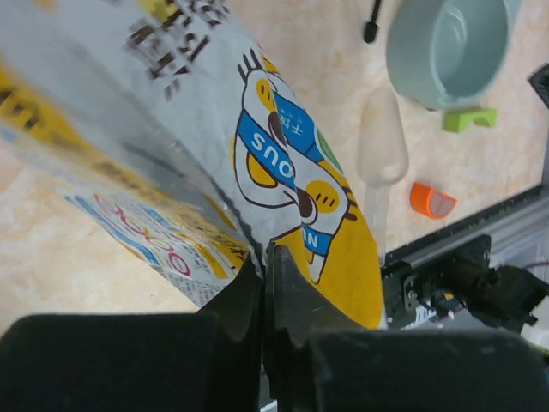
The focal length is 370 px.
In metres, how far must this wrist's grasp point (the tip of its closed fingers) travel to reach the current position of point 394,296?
0.480

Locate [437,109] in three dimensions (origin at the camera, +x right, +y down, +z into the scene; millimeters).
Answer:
(208, -123, 473)

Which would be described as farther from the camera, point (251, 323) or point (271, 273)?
point (271, 273)

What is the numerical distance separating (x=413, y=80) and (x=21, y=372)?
18.72 inches

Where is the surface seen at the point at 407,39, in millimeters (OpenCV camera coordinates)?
(151, -190, 420)

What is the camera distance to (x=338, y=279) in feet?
0.643

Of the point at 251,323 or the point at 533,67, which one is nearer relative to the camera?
the point at 251,323

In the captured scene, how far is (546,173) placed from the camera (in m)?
0.709

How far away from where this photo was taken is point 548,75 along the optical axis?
0.687 feet

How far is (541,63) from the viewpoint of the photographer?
577mm

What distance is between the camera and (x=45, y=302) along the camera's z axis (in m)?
0.350

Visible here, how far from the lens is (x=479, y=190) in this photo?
1.975ft

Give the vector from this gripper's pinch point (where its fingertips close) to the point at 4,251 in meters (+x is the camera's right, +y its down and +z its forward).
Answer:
(-0.237, 0.021, 0.173)

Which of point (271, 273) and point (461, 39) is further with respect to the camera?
point (461, 39)

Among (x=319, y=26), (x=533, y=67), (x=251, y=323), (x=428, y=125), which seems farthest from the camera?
(x=533, y=67)

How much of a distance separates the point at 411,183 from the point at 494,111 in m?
0.155

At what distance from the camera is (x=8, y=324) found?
0.341 metres

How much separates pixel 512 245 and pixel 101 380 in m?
0.807

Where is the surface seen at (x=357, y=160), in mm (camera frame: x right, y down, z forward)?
(104, -58, 469)

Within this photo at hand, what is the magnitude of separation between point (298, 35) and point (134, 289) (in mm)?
316

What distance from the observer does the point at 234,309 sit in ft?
0.275

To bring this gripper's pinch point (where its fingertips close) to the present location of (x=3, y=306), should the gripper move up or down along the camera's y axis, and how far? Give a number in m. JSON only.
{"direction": "down", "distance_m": 0.073}

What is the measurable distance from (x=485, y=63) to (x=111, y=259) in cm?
50.2

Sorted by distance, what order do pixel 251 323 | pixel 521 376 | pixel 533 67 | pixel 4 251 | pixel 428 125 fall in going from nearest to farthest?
pixel 521 376
pixel 251 323
pixel 4 251
pixel 428 125
pixel 533 67

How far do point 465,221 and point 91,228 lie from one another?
21.98 inches

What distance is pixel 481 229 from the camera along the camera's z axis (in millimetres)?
629

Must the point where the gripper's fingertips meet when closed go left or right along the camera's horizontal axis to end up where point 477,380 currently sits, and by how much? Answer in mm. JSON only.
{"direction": "right", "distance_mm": 18}
